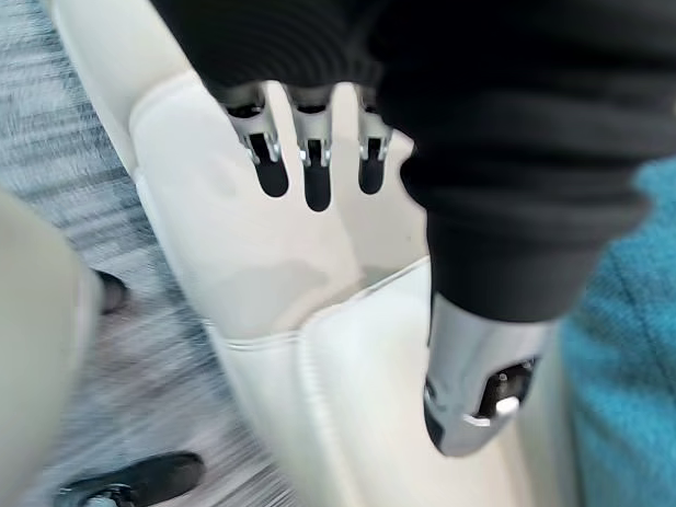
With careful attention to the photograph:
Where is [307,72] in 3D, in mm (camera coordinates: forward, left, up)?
(72, 6, 38)

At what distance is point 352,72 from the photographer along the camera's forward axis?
6.9cm

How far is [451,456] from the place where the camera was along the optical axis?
0.269 feet

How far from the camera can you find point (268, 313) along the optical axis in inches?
9.74

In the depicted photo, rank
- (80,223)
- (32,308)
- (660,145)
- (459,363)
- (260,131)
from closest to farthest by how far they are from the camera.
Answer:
(660,145)
(459,363)
(260,131)
(32,308)
(80,223)

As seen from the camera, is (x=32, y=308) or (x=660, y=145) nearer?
(x=660, y=145)

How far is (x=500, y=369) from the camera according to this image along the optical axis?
68 millimetres

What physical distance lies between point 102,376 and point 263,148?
21.35 inches

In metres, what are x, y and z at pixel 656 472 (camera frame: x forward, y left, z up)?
(0.155, -0.158, -0.109)

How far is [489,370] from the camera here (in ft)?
0.223

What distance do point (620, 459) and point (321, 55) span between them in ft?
0.772

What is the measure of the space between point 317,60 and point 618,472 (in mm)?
240

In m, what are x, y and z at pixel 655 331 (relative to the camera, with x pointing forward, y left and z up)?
(0.168, -0.167, -0.041)

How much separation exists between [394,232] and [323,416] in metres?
0.145

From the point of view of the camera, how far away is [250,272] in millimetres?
248

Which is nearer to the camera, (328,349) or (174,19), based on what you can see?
(174,19)

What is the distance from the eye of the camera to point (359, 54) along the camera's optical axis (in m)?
0.064

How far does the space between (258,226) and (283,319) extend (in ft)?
0.229

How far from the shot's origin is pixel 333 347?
0.222 m

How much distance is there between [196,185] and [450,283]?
0.232 meters

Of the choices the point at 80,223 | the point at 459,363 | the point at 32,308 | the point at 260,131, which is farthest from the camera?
the point at 80,223

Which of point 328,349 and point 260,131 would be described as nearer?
point 260,131

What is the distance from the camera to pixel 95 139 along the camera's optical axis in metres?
0.562
